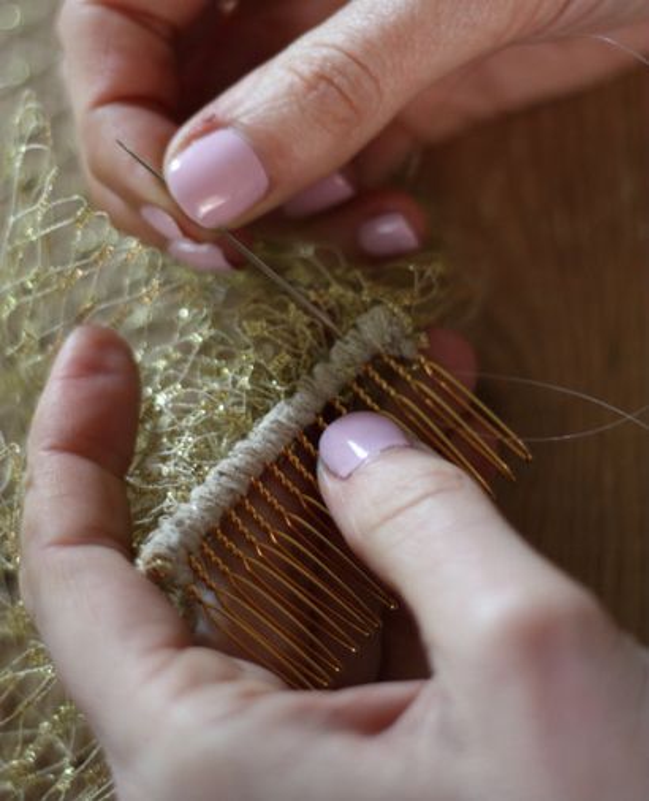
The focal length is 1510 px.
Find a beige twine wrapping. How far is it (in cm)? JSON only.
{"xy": [268, 445], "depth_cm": 24.4}
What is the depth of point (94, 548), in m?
0.229
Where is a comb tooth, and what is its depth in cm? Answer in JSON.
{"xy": [320, 565], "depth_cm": 24.5}
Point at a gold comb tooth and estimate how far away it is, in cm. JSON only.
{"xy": [331, 543], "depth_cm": 24.1}
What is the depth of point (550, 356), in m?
0.281
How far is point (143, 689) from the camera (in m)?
0.210
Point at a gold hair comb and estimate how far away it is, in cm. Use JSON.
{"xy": [284, 518], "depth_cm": 24.6}
